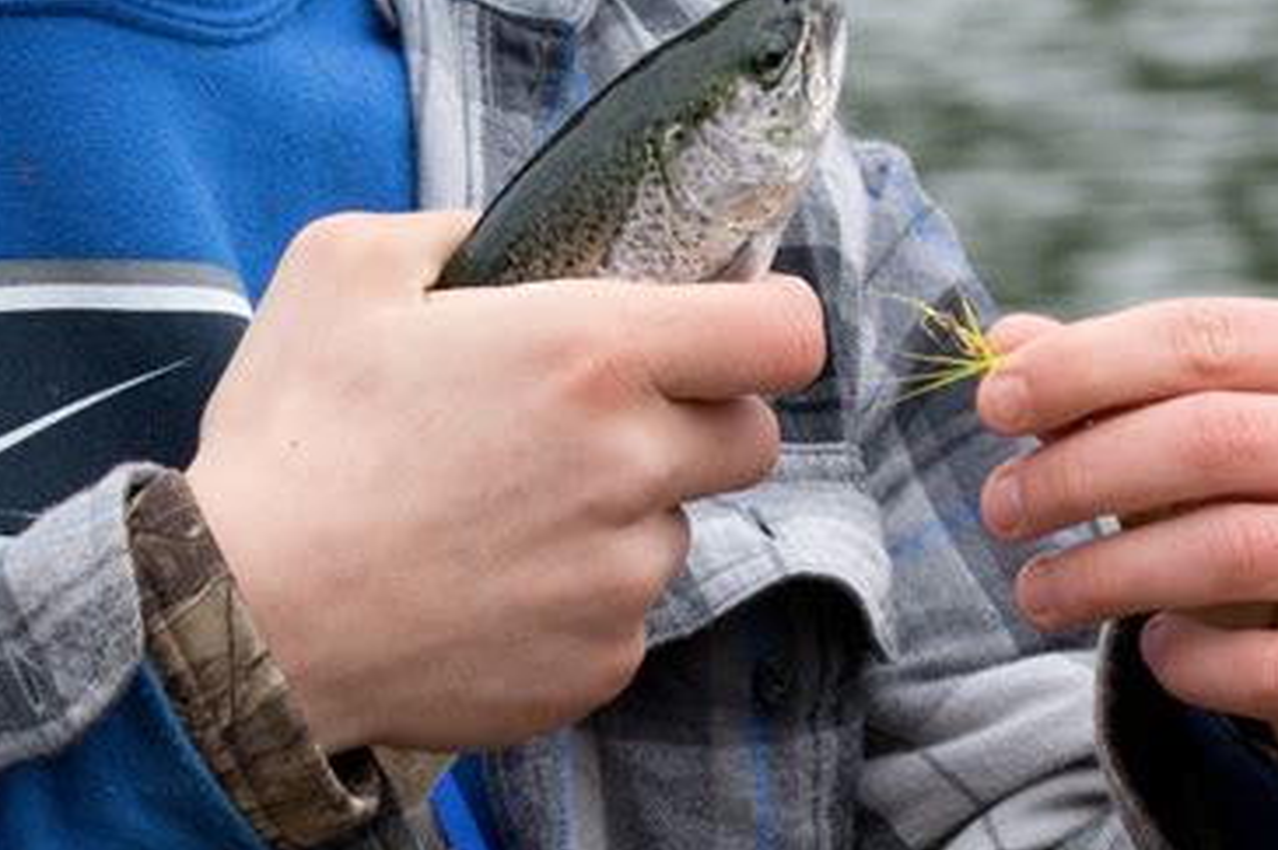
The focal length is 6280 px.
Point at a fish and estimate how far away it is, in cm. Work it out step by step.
Location: (677, 155)
Edge pixels: (435, 285), (845, 33)
Size in the image = sqrt((845 - 435)^2 + (285 - 33)^2) = 481 px
Physical size ≈ 9.0 cm
Depth = focal length * physical size / size in the image = 6280 * 9.0 / 481 = 117.5 cm
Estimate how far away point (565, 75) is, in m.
1.361
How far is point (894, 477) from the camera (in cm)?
137.6
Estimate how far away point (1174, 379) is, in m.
1.201
